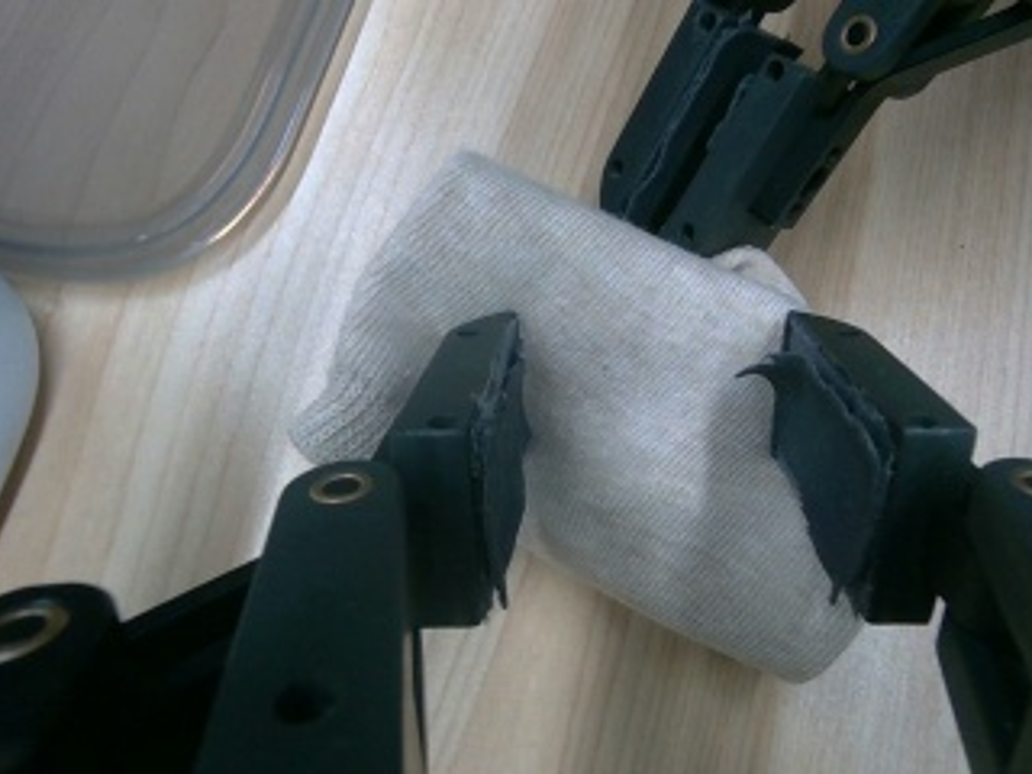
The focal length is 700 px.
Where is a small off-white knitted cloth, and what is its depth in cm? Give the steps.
Pixel: (662, 498)
Endpoints: (557, 563), (700, 260)
Span in pixels = sqrt((700 - 557)^2 + (563 - 260)^2) = 335 px
Actual span: about 5.3 cm
Distance = focal length * actual span / span in pixels = 700 * 5.3 / 335 = 11.1 cm
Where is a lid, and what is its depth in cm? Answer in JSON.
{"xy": [117, 108], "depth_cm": 14.8}
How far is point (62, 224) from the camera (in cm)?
14.0
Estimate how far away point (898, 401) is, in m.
0.077
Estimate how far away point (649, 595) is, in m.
0.107
